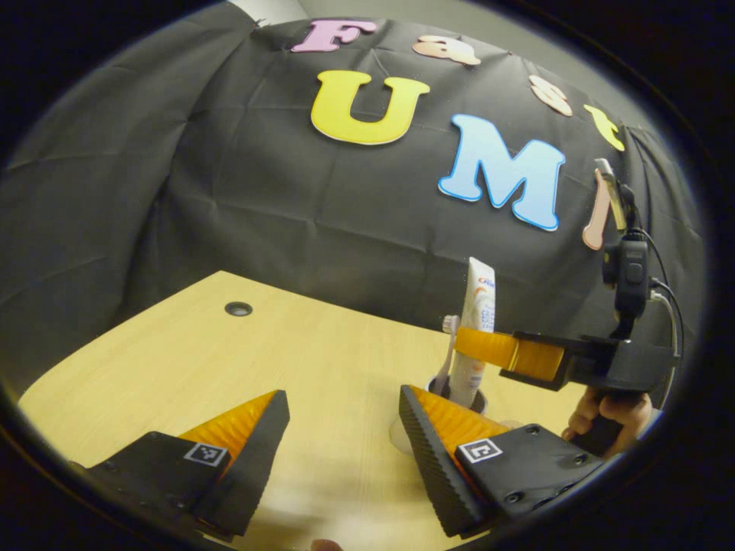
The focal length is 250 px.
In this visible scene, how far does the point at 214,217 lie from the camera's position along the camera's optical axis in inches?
30.32

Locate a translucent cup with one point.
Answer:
(481, 402)

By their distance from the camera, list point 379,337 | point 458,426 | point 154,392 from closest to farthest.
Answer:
point 458,426 < point 154,392 < point 379,337

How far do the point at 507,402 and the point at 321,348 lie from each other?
0.470 metres

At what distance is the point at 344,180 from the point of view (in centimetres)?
69.3

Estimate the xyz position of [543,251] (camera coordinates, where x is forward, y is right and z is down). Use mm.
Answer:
(669, 599, -94)

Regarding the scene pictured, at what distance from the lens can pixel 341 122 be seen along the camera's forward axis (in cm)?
62.4

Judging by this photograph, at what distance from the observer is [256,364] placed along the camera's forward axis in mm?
399

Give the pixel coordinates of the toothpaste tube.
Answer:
(478, 305)

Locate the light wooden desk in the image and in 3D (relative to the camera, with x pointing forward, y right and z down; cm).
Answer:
(213, 359), at (37.0, -28.4, 18.1)

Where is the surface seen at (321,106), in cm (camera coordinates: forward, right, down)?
(60.3, -12.3, -62.0)

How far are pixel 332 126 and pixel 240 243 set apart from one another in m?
0.559

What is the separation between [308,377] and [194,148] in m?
1.069

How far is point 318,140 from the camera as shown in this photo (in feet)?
2.101

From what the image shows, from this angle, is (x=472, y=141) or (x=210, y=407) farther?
(x=472, y=141)

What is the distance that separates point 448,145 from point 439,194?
0.187 m

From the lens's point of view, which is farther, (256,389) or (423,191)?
(423,191)

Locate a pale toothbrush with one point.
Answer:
(445, 370)

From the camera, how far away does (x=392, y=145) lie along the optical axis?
64.4 cm

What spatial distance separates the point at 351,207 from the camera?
71.5cm

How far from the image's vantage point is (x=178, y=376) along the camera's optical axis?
28.8 centimetres
